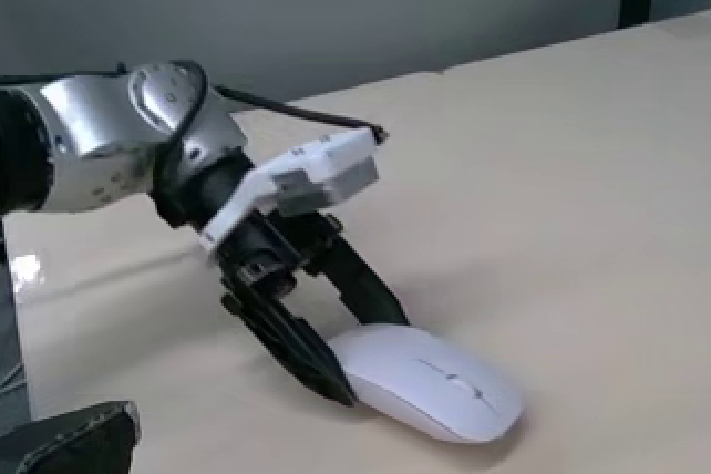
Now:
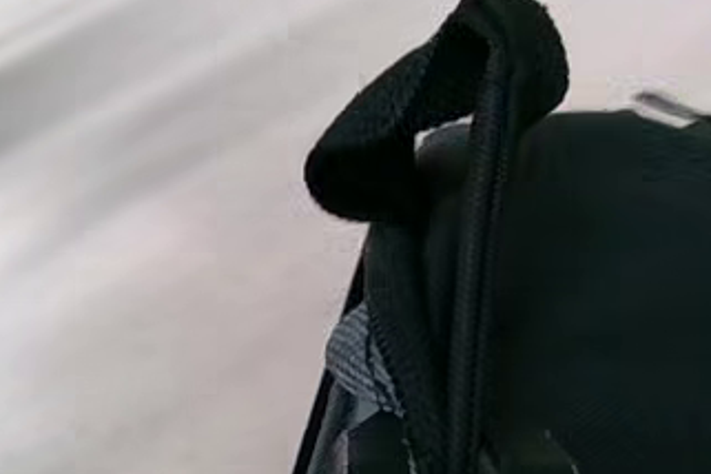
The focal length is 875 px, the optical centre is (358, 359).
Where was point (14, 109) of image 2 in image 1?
hidden
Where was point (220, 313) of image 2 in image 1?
out of view
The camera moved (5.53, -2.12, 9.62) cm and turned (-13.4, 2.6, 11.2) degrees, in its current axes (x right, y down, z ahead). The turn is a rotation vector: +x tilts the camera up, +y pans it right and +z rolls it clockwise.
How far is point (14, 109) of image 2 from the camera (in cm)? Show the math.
Match in image 1: hidden, so can't triangulate
Depth ≈ 38.0 cm
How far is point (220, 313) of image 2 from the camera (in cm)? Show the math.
Match in image 1: out of view, so can't triangulate
Depth ≈ 29.0 cm
